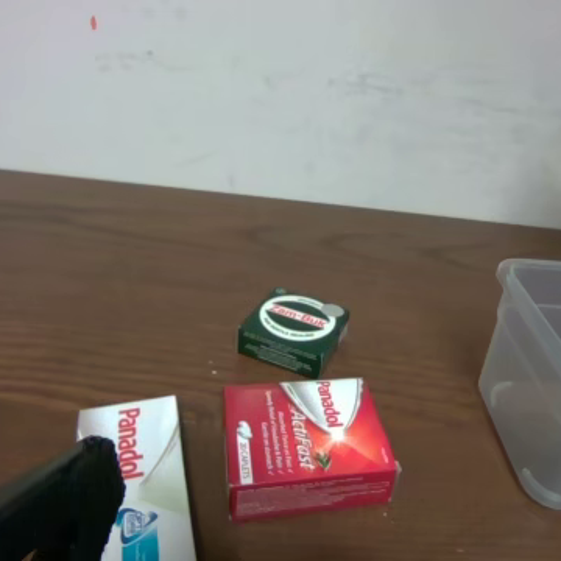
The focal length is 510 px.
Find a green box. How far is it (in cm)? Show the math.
Location: (293, 329)
Opposite edges: (248, 315), (335, 345)
Apparent size = √((335 - 248)² + (345 - 315)²) = 92 px
True size ≈ 6.7 cm
Depth = focal length · true size / apparent size = 510 · 6.7 / 92 = 37.1 cm
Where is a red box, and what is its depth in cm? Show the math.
Location: (310, 462)
Opposite edges: (228, 454), (386, 440)
Apparent size = √((386 - 228)² + (454 - 440)²) = 159 px
True size ≈ 8.5 cm
Depth = focal length · true size / apparent size = 510 · 8.5 / 159 = 27.3 cm
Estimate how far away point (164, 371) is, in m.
0.342
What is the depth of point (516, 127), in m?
0.582
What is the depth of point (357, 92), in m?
0.552
